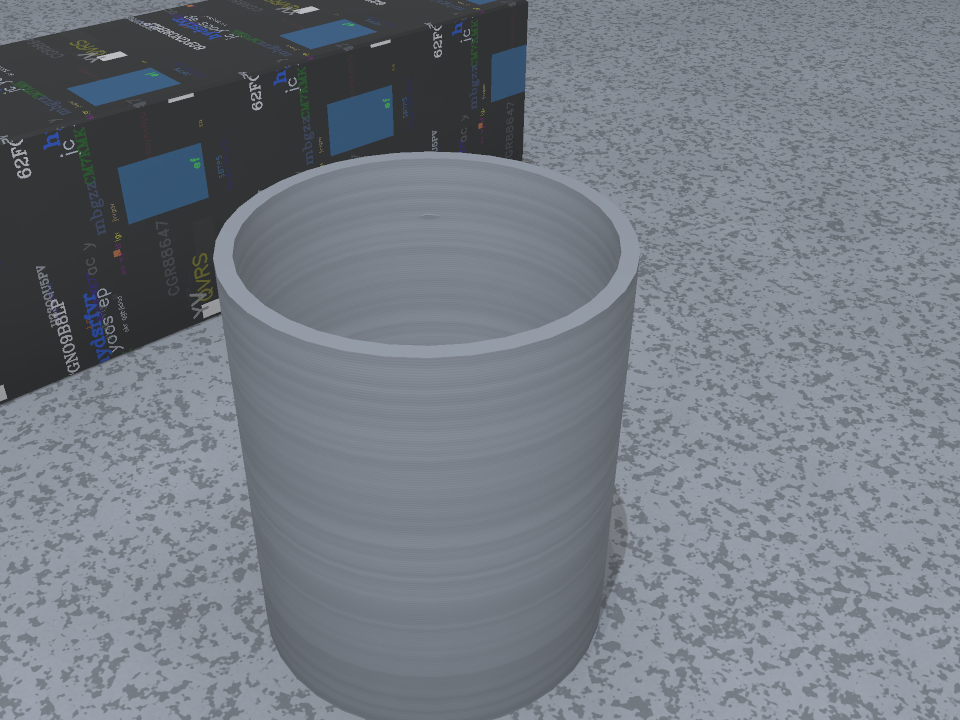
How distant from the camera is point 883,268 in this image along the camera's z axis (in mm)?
333

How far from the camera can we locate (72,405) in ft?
0.888

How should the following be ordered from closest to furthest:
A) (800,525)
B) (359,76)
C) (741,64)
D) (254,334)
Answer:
(254,334), (800,525), (359,76), (741,64)

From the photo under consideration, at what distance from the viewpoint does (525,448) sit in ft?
0.526

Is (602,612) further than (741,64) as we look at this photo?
No

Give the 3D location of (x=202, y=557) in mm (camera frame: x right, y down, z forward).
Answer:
(-59, 42, 228)

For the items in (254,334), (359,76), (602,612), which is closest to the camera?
(254,334)

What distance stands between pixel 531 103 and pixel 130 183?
216 millimetres

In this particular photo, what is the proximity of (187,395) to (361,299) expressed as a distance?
8.3 centimetres

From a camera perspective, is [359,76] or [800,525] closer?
[800,525]

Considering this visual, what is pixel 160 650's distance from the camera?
20.7cm

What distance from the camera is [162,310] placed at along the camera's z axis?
291 millimetres

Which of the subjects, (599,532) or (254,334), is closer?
(254,334)

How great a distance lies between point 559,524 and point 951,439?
5.38 inches

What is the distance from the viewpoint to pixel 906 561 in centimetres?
22.9

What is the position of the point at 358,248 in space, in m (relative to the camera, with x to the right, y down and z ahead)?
(-0.024, -0.022, 0.207)

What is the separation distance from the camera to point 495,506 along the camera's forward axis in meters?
0.164

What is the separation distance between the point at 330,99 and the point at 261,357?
0.524 feet

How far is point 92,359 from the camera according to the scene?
0.283m

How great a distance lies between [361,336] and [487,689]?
0.074m

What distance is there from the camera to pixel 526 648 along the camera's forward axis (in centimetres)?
18.8

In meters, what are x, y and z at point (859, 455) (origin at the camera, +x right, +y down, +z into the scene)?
(0.092, 0.023, 0.258)
